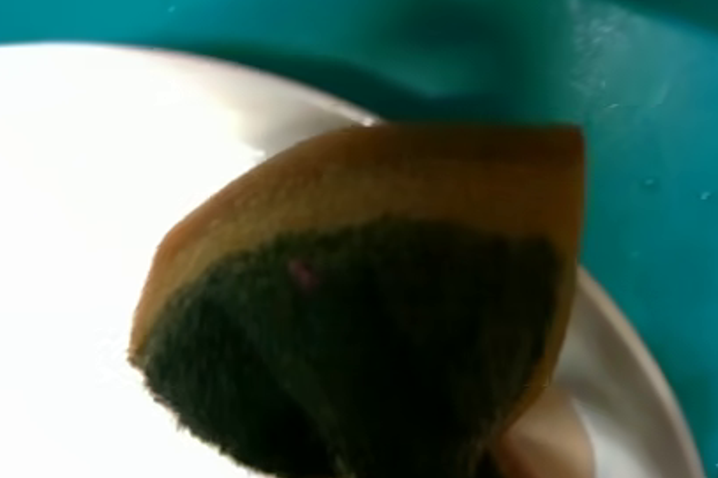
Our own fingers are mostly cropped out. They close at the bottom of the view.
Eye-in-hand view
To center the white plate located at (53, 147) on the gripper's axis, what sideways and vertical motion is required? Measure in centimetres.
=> 6 centimetres left, then 5 centimetres up.
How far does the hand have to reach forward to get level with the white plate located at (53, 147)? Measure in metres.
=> 0.02 metres.
